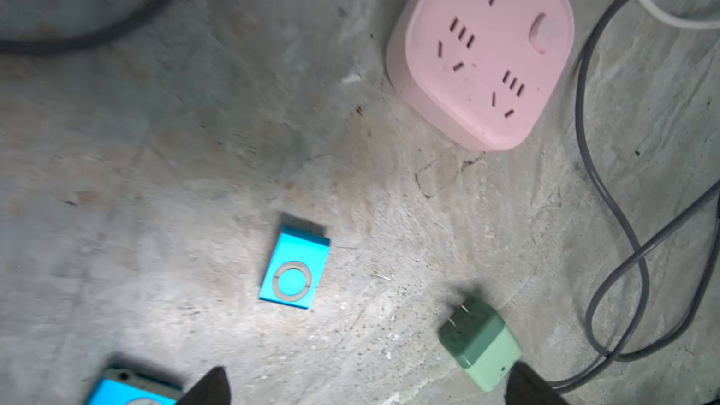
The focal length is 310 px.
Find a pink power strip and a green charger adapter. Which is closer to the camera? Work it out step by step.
Pink power strip: at (483, 33), depth ~ 16.8 cm
Green charger adapter: at (477, 339), depth ~ 20.4 cm
Compare the depths: 16.8 < 20.4
Closer: pink power strip
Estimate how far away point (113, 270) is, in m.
0.15
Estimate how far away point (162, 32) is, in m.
0.15
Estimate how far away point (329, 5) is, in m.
0.17
